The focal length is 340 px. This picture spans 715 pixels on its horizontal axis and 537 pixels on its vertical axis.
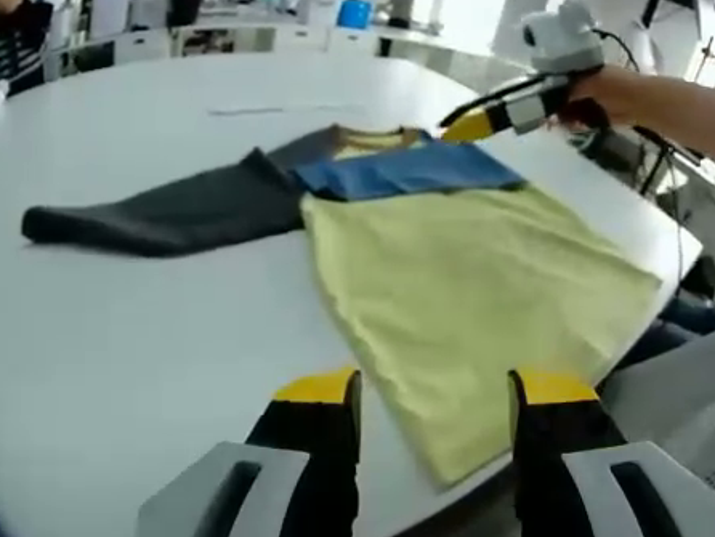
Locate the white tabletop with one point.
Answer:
(100,331)

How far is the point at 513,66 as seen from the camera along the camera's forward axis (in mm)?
2749

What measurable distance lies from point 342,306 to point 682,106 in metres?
0.348

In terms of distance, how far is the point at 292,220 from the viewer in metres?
0.302

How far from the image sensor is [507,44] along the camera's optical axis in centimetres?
323.3

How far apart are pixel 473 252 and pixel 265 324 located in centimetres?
19.7

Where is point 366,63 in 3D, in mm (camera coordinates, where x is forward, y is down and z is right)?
(944, -643, 1)

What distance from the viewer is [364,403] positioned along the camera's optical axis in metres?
0.195

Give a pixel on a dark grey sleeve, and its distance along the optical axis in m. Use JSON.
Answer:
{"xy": [169, 215], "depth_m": 0.284}

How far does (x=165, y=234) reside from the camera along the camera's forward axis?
265 millimetres

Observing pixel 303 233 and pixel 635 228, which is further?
pixel 635 228

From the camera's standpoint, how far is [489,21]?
3.811m

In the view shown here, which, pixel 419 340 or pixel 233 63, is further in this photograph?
pixel 233 63

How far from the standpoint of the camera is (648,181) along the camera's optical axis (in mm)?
1312

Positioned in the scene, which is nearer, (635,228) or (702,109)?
(702,109)

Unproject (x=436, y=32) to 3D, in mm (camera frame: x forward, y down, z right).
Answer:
(3840, -3275, 960)

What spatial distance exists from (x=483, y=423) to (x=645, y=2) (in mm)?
5075

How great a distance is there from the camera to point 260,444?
0.253 ft

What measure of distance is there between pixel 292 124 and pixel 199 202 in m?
0.241
